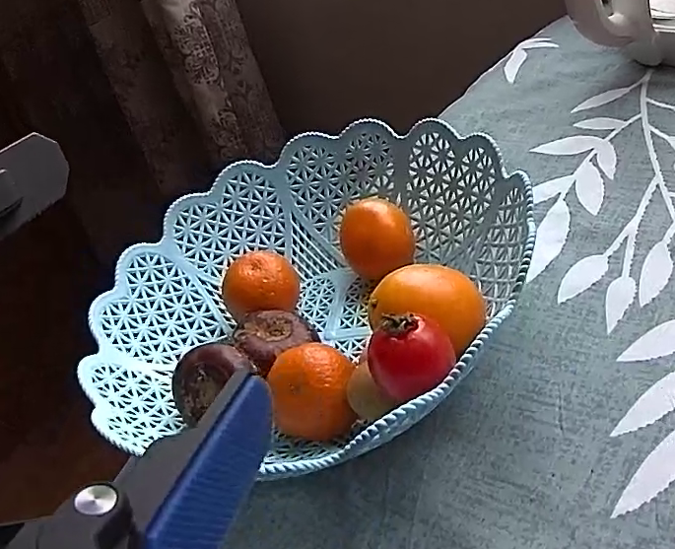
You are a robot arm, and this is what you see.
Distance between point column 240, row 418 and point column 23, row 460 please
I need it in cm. I'd say 184.0 cm.
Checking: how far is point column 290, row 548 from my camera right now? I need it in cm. 21.3 cm or so.
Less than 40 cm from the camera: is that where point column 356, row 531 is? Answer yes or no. Yes
